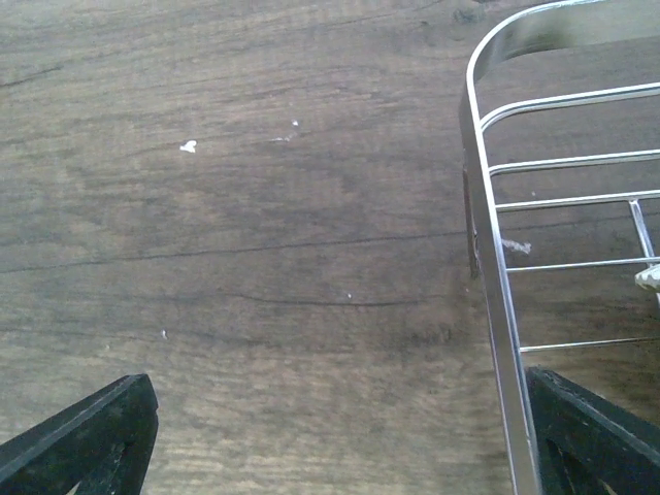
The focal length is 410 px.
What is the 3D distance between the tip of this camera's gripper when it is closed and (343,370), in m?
0.089

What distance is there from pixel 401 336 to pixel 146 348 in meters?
0.124

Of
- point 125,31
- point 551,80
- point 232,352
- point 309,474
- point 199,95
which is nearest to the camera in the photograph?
point 309,474

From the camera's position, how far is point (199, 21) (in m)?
0.265

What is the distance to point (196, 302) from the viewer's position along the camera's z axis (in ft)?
0.664

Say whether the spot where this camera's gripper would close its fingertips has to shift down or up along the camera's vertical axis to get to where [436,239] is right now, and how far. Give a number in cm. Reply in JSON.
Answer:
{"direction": "up", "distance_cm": 4.0}

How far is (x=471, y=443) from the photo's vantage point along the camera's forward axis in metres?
0.166

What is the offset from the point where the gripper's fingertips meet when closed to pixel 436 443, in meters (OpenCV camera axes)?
(0.042, 0.046, 0.073)

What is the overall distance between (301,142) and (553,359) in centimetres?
16.3

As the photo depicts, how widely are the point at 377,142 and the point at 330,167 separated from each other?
2.9cm

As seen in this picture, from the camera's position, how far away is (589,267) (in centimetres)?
18.1

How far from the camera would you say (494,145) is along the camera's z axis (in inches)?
8.14

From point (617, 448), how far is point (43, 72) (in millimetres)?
352

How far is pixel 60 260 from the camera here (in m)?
0.222

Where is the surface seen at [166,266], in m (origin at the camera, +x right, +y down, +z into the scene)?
(-0.088, 0.008, 0.211)

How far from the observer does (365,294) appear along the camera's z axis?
0.192 metres

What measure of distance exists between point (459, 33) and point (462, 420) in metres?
0.208

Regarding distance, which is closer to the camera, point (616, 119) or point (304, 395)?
point (304, 395)

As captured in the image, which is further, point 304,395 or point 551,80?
point 551,80

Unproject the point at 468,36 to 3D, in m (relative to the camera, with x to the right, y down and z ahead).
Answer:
(0.078, -0.124, 0.231)

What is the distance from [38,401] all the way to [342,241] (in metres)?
0.170

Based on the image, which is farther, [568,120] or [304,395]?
[568,120]

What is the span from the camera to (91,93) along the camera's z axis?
0.258 m

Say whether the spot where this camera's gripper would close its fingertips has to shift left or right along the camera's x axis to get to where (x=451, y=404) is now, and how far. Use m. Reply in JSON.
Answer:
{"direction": "right", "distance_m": 0.049}

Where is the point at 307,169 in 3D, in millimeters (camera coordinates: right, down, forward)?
(-14, -44, 218)

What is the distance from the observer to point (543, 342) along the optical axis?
174mm

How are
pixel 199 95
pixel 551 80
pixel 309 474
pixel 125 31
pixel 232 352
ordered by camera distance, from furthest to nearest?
pixel 125 31
pixel 199 95
pixel 551 80
pixel 232 352
pixel 309 474
